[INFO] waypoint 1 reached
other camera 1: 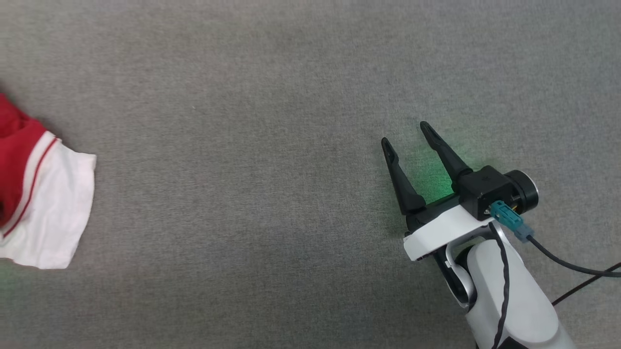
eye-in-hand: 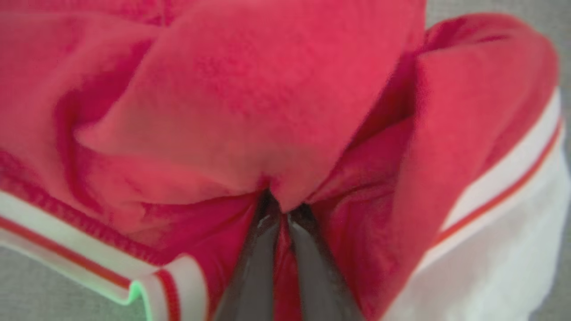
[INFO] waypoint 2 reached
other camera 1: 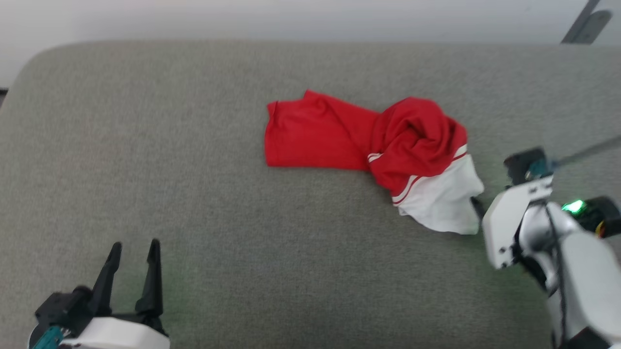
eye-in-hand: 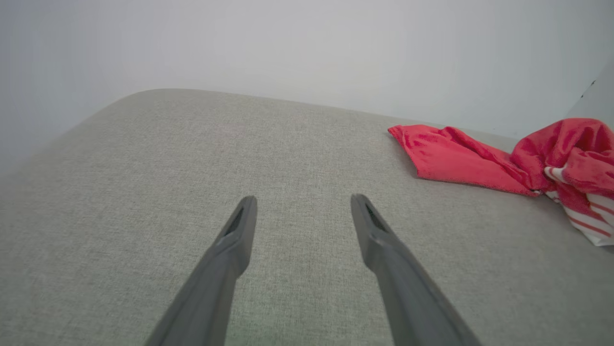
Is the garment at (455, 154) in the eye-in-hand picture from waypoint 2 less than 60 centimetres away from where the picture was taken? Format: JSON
{"estimate": true}

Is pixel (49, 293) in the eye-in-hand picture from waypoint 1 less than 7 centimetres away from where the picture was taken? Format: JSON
{"estimate": false}

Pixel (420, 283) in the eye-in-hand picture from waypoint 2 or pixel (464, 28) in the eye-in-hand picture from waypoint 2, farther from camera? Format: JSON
{"estimate": "pixel (464, 28) in the eye-in-hand picture from waypoint 2"}

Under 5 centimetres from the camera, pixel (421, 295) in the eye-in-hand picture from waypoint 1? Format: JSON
{"estimate": false}

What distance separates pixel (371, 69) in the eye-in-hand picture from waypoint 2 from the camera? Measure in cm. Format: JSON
{"estimate_cm": 54.5}

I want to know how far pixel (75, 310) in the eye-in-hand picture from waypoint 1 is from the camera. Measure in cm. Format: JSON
{"estimate_cm": 11.3}

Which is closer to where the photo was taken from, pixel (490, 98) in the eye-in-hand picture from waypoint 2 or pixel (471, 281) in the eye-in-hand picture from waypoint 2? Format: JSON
{"estimate": "pixel (471, 281) in the eye-in-hand picture from waypoint 2"}

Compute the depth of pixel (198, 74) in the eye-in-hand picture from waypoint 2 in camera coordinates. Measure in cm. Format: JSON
{"estimate_cm": 54.7}

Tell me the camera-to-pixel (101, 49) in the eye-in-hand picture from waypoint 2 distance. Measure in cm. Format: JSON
{"estimate_cm": 52.0}

